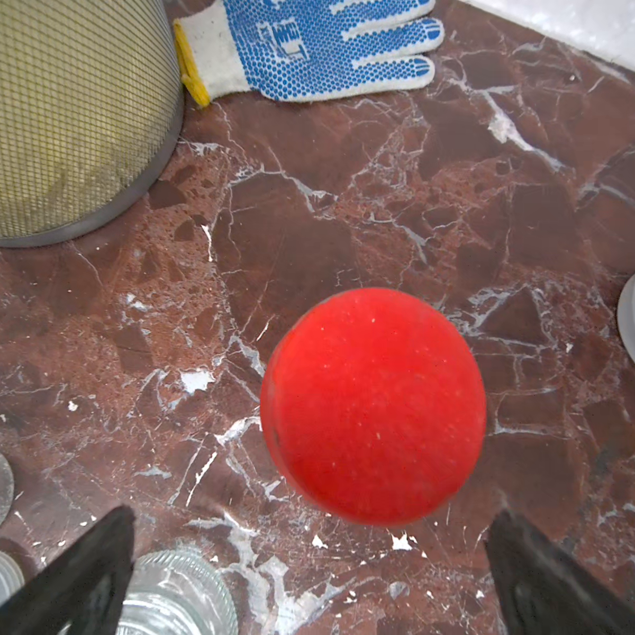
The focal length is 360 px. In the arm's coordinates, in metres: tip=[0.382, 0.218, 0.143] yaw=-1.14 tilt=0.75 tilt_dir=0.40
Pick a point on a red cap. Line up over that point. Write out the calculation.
Red cap: pixel (375, 403)
Where the gripper would land: (311, 521)
Error right in the image ~ 0.018 m
Error up in the image ~ 0.029 m
Image right, in the arm's axes = (cos(yaw), sin(yaw)) = (cos(-1.14), sin(-1.14)) = (0.418, -0.909)
Image up, in the arm's axes = (-sin(yaw), cos(yaw)) = (0.909, 0.418)
Move = error right * image right + error up * image up = 0.018 * (0.418, -0.909) + 0.029 * (0.909, 0.418) = (0.034, -0.004) m
Target = tip + move = (0.382, 0.218) + (0.034, -0.004) = (0.416, 0.214) m
Length of the move = sqrt(0.034**2 + (-0.004)**2) = 0.034 m
Already lined up (within 0.02 m)? 0.034 >= 0.02, so no
